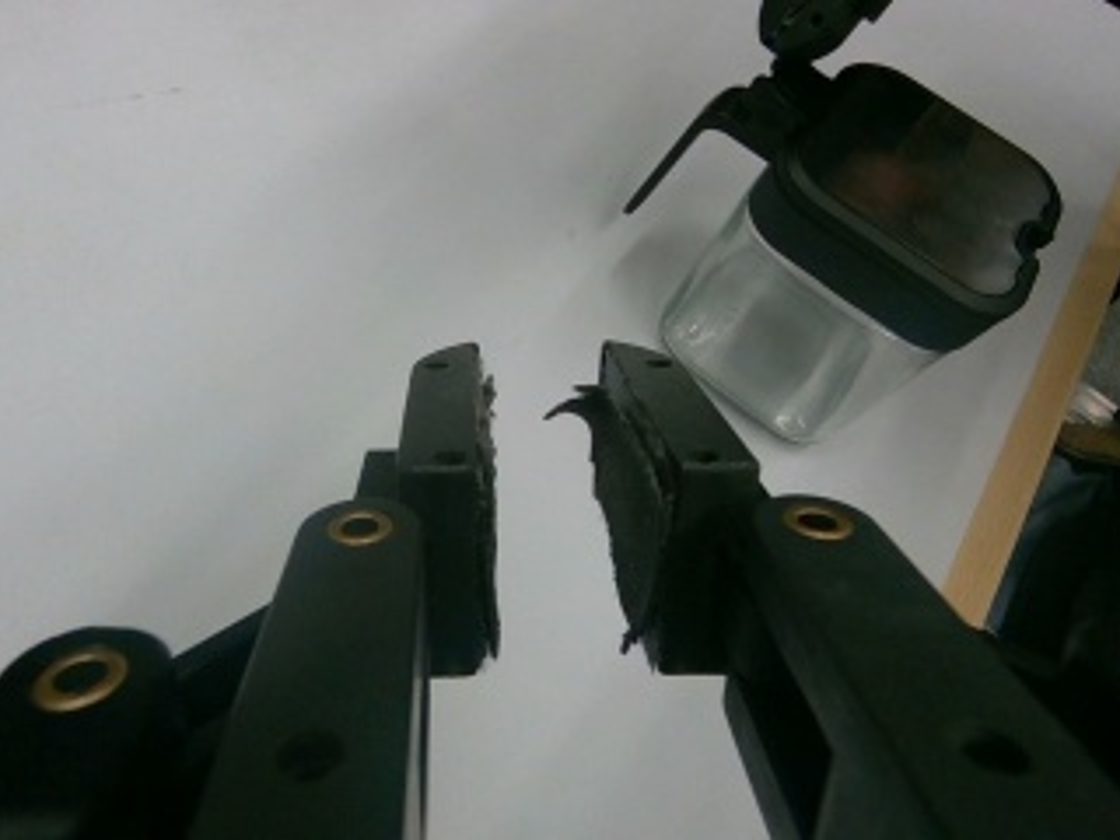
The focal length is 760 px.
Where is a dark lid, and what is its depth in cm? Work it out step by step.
Pixel: (901, 201)
Edge pixels: (798, 135), (1028, 288)
Size in pixels = sqrt((1028 - 798)**2 + (288 - 135)**2) = 276 px
Physical size ~ 7.1 cm
Depth = focal length * physical size / size in pixels = 760 * 7.1 / 276 = 19.6 cm
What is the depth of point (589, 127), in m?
0.317
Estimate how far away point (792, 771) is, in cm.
6.8
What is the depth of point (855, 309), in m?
0.209
